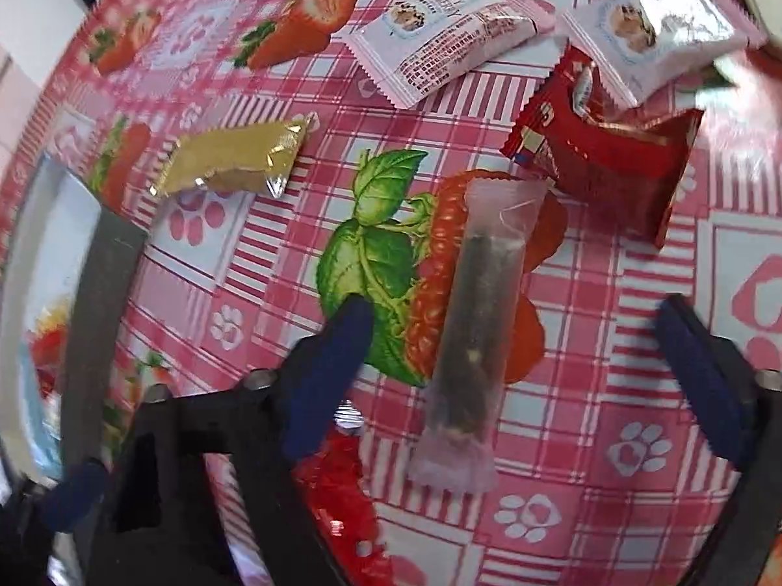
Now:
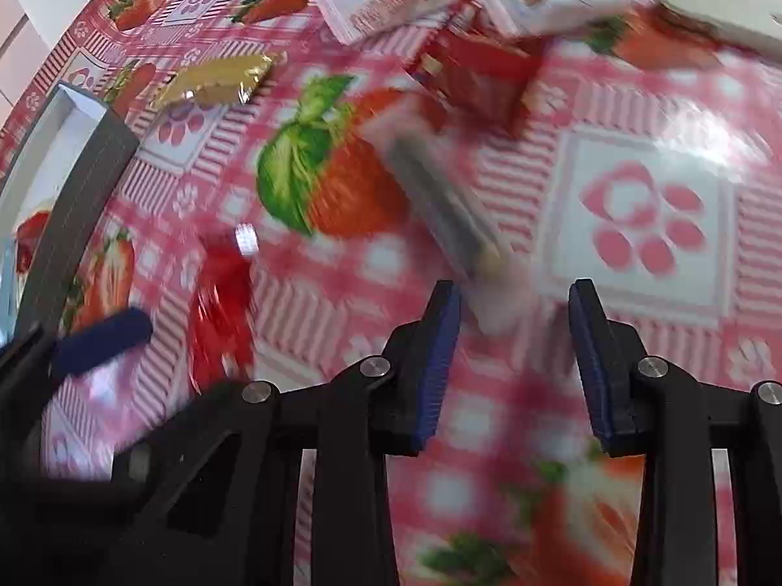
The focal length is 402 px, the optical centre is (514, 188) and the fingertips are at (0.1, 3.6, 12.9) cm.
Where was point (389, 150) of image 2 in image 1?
[500, 266]
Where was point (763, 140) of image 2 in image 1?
out of view
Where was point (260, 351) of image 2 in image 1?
[384, 515]
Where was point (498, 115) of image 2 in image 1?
[637, 218]
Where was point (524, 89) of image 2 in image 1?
[667, 185]
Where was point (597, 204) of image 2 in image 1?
[747, 313]
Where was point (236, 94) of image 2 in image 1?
[263, 182]
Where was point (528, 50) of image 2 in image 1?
[671, 134]
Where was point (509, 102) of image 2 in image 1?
[651, 202]
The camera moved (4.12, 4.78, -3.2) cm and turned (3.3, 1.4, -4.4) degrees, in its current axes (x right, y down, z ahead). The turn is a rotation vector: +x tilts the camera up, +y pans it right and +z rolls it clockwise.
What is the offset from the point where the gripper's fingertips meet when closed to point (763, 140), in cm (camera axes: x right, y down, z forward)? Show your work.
Same point in image 1: out of view, so can't triangulate
Depth ~ 15.9 cm
Right of the camera ~ 11.5 cm
Down from the camera ~ -2.2 cm
From the fingertips = (right, down, depth) - fingertips = (11.5, -2.2, 15.9) - (0.1, 3.6, 12.9) = (11.4, -5.8, 3.0) cm
Is that point where the fingertips would close? no
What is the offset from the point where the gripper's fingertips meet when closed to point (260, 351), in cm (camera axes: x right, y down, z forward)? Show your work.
Same point in image 1: (384, 515)
Lens distortion: too large to triangulate
Depth ~ 11.8 cm
Right of the camera ~ -9.4 cm
Down from the camera ~ 6.0 cm
From the fingertips = (right, down, depth) - fingertips = (-9.4, 6.0, 11.8) - (0.1, 3.6, 12.9) = (-9.5, 2.4, -1.1) cm
Is that point where the fingertips would close? no
